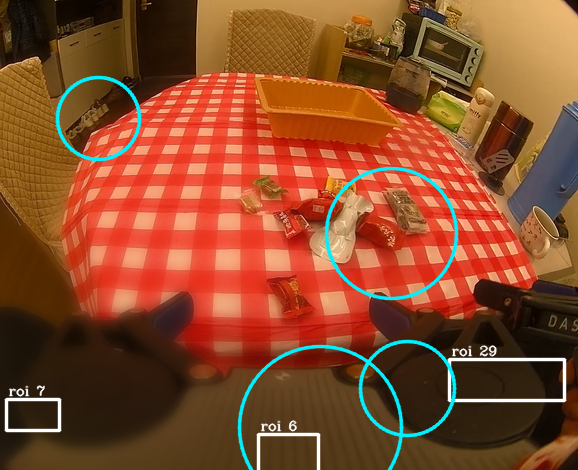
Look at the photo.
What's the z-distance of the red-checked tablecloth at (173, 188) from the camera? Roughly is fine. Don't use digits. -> Thirty-six centimetres
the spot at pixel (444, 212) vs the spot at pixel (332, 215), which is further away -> The spot at pixel (444, 212)
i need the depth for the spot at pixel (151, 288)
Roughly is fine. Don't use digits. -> Twenty-six centimetres
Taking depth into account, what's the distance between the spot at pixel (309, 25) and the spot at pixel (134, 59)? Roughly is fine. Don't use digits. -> Two hundred fifty-four centimetres
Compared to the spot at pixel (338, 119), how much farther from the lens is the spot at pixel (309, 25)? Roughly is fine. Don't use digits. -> Sixty-three centimetres
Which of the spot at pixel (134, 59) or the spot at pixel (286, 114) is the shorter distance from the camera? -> The spot at pixel (286, 114)
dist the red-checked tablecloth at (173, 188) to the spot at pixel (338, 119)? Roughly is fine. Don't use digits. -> Thirty centimetres
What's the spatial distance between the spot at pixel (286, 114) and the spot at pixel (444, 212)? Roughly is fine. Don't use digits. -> Thirty-two centimetres
